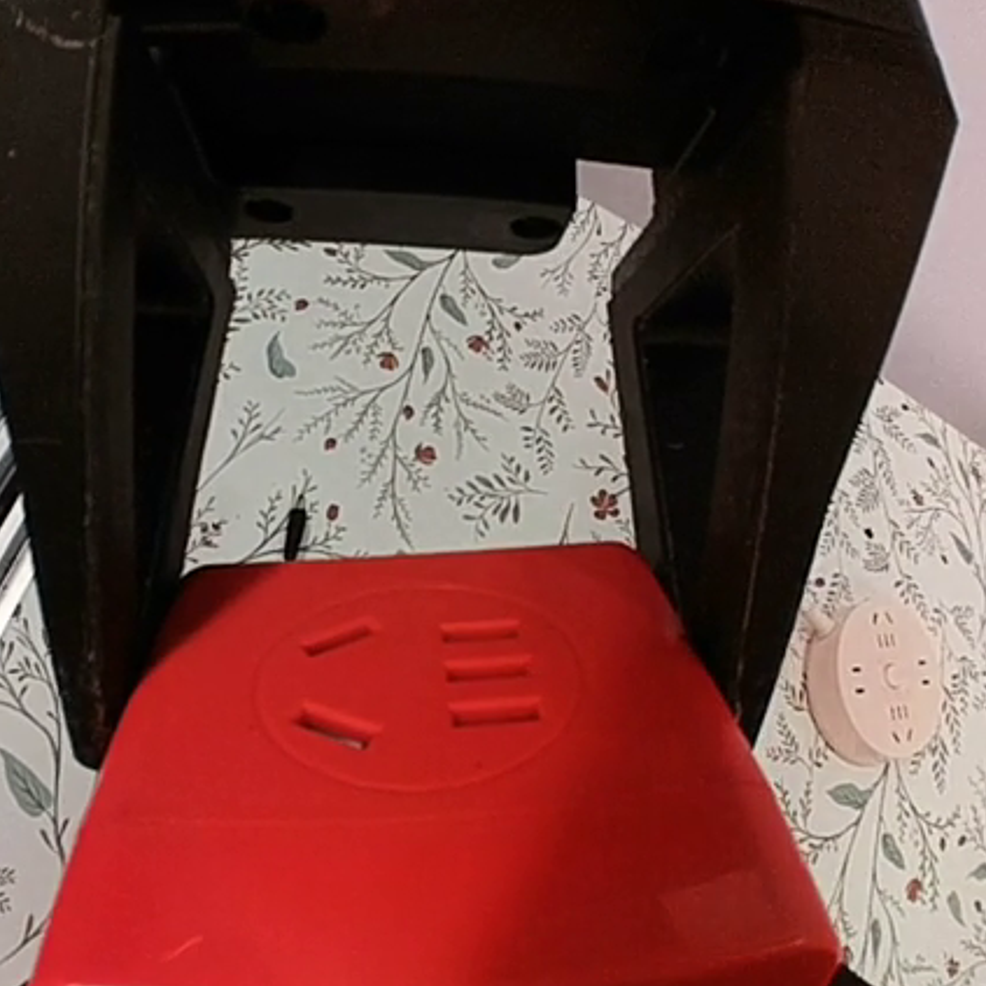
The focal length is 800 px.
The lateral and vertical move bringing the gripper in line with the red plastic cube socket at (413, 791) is 3 mm left and 39 mm up.
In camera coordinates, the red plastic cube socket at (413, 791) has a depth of 58 mm.
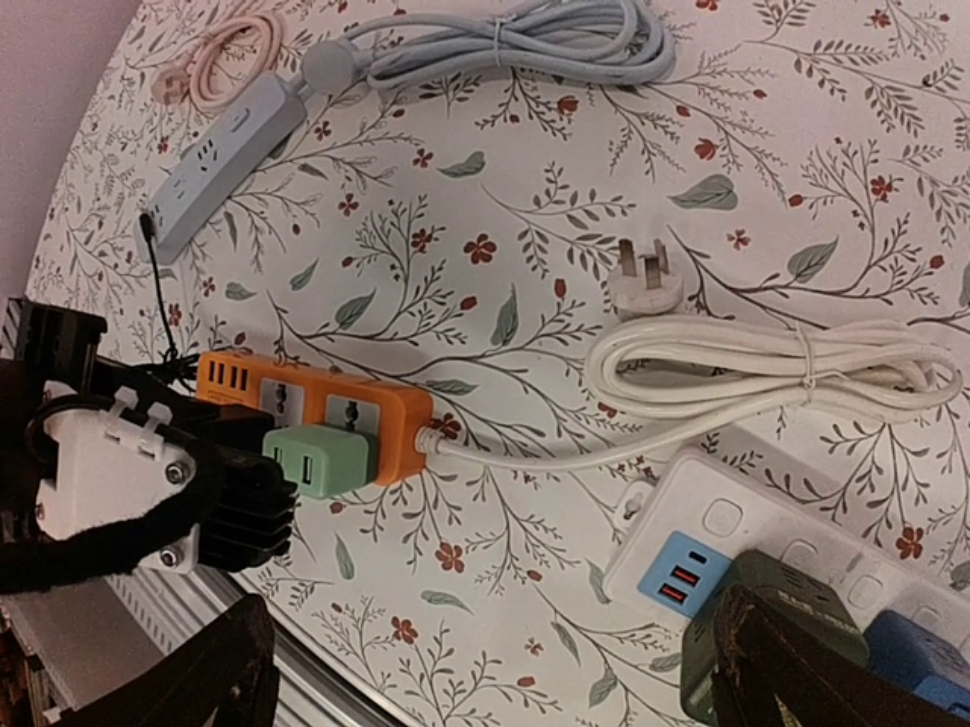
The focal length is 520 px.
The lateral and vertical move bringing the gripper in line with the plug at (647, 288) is 67 mm right and 27 mm up.
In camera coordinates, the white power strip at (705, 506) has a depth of 203 mm.
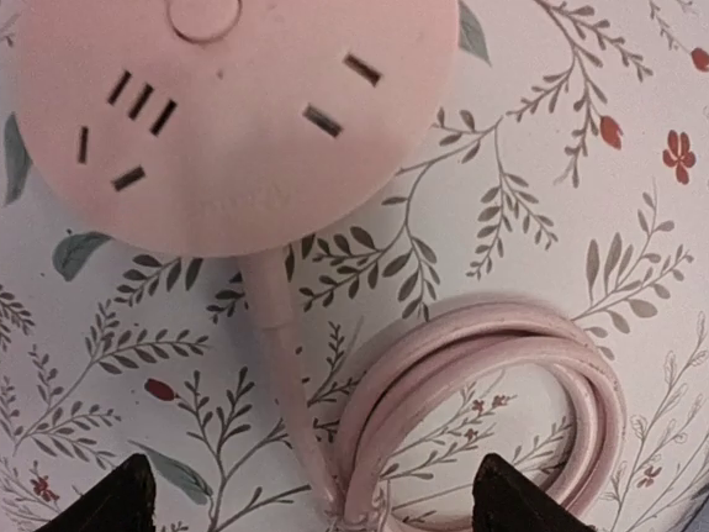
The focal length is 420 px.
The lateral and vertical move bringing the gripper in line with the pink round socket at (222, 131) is 17 mm left and 78 mm up.
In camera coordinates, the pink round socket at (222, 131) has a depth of 75 mm.
